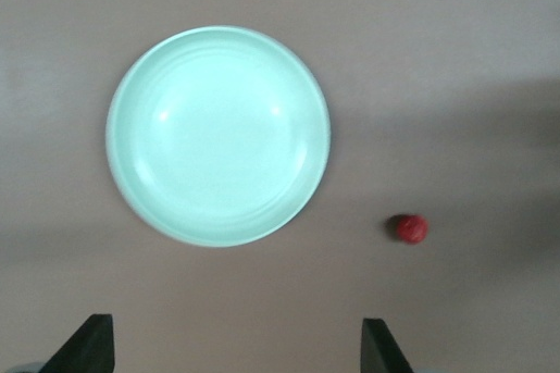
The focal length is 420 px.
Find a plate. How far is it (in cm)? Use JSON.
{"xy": [219, 131], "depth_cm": 40.1}
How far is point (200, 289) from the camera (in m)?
0.43
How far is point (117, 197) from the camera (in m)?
0.40
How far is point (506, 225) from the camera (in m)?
0.47
